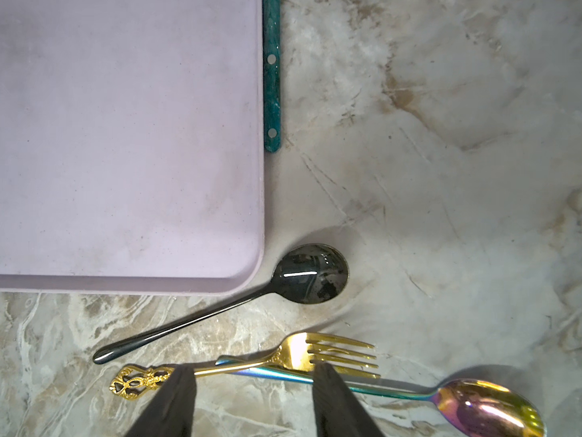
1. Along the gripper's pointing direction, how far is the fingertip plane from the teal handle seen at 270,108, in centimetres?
Estimated 13.9 centimetres.
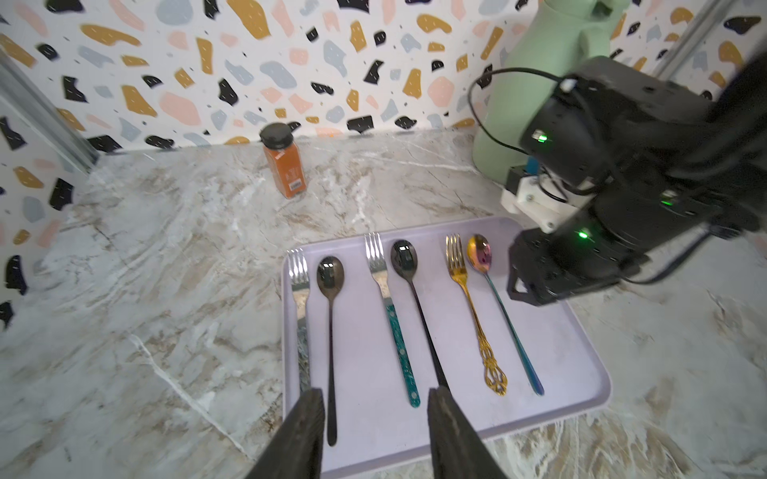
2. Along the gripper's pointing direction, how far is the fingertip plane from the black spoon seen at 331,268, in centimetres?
Estimated 24.9 centimetres.
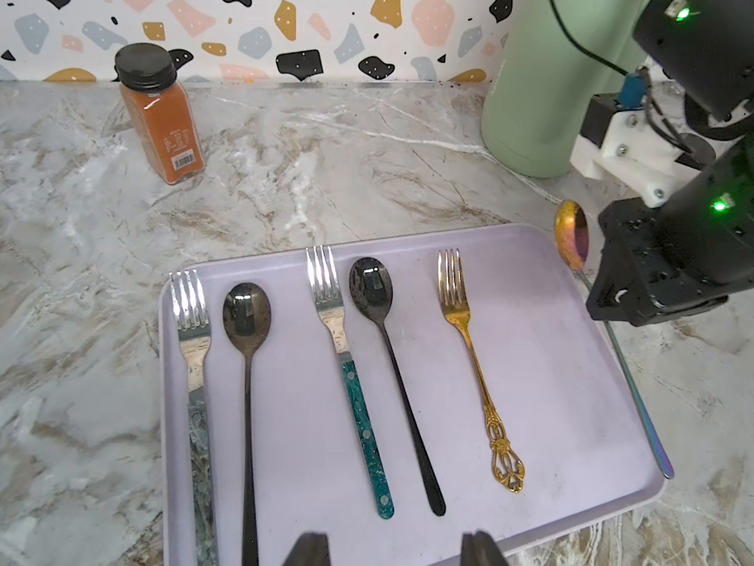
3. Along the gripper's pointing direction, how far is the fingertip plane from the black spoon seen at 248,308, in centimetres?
Estimated 24.3 centimetres.
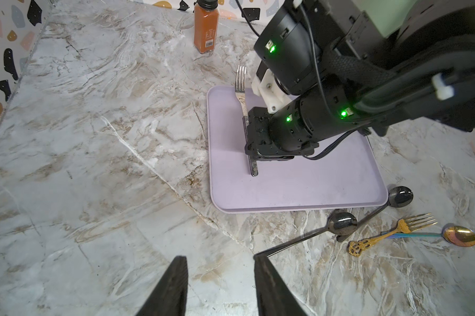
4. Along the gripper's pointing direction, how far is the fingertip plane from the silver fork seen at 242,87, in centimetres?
Estimated 36.9 centimetres.
